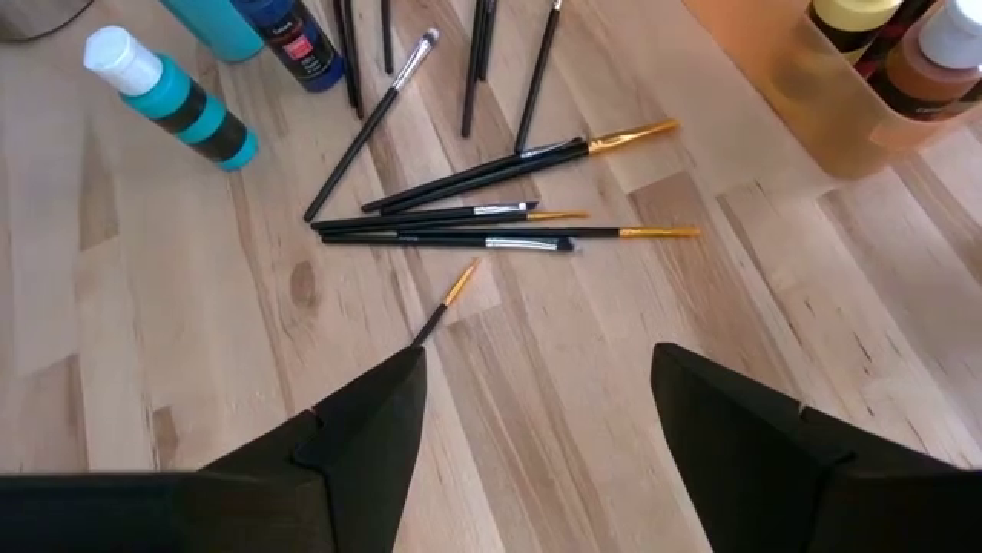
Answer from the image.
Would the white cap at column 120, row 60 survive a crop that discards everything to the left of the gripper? no
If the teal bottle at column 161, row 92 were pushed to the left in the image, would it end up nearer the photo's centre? no
